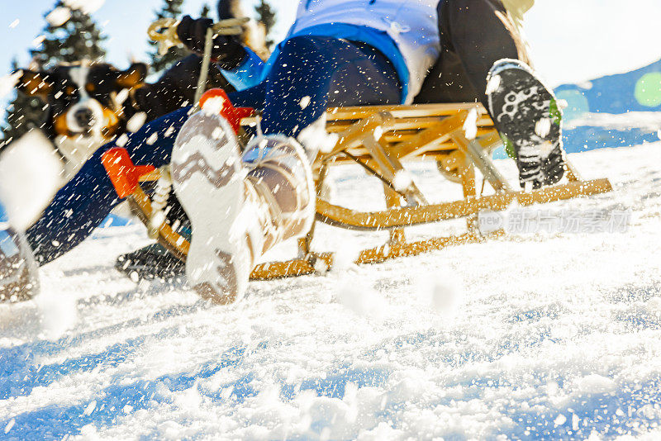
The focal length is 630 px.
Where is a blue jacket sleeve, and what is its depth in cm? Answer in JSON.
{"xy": [246, 72], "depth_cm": 142.7}
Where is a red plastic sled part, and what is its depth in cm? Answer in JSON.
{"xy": [227, 108], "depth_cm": 113.3}
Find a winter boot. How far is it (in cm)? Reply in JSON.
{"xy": [236, 201], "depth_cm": 80.4}
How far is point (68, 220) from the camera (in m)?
1.112
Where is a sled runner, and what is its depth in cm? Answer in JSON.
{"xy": [380, 161], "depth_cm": 137.5}
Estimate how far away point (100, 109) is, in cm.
157.1
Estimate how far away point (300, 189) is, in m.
0.886
